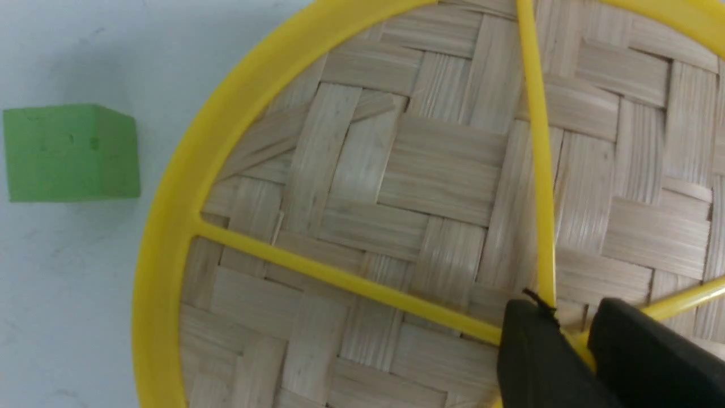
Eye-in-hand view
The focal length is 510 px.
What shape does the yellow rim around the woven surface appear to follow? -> The yellow rim appears to follow a circular shape.
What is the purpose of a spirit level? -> A spirit level is used to check whether a surface is horizontal or vertical.
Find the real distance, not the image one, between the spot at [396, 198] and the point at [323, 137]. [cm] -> Approximately 2.8 cm
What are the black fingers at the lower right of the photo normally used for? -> They are normally used for gripping and holding objects.
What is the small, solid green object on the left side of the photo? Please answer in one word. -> Block
